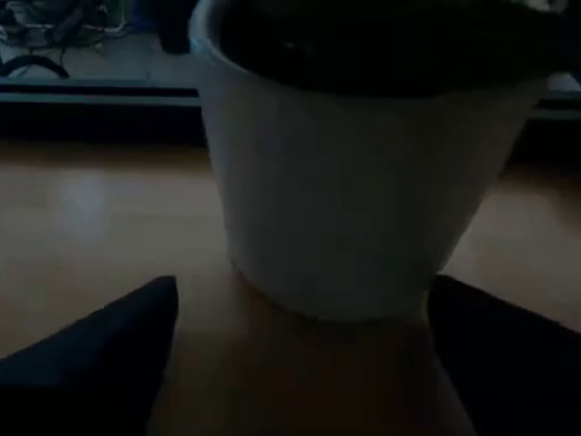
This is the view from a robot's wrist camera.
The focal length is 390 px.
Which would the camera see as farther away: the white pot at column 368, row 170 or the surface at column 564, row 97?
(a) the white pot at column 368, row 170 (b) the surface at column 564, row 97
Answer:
b
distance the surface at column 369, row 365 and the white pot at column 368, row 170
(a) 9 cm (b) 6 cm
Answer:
b
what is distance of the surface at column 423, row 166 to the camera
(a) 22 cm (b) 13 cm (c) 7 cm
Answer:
c
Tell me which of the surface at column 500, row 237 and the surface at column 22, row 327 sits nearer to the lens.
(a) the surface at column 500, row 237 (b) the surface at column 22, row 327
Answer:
b
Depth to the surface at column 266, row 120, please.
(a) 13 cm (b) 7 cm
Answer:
b
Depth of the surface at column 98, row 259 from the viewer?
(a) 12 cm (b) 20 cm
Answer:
a
